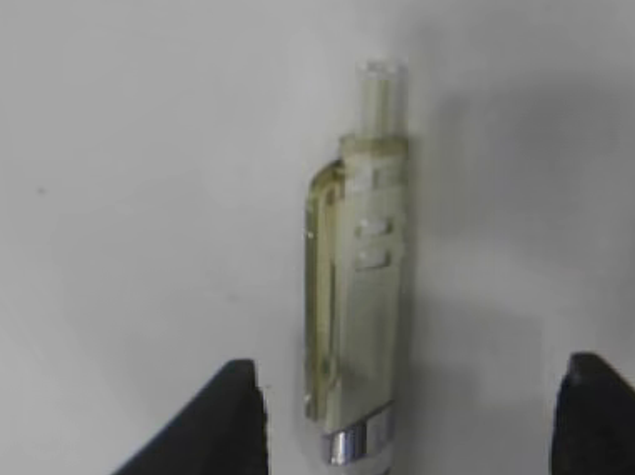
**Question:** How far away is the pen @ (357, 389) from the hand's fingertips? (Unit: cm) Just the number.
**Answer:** 1.2

